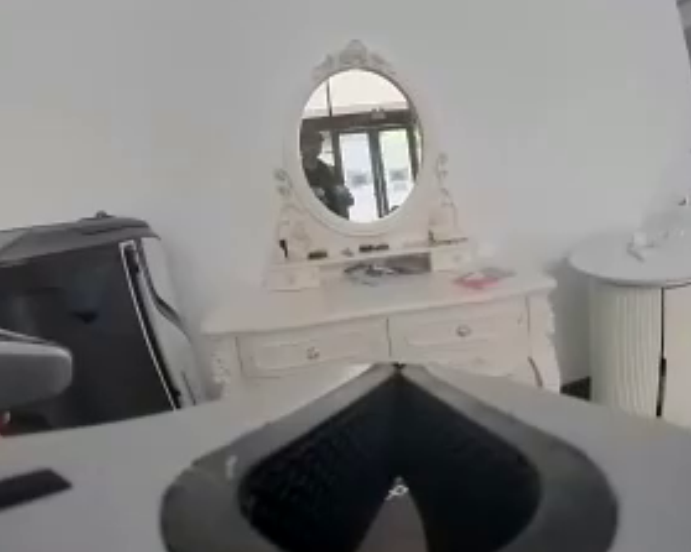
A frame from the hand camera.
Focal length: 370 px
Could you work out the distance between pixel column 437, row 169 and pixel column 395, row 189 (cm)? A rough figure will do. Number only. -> 17
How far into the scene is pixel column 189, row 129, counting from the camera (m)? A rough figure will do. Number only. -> 1.22
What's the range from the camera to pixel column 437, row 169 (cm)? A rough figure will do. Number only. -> 130
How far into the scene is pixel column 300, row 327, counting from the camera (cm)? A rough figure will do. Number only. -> 100
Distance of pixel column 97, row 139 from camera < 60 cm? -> Nope
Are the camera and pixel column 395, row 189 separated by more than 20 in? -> Yep
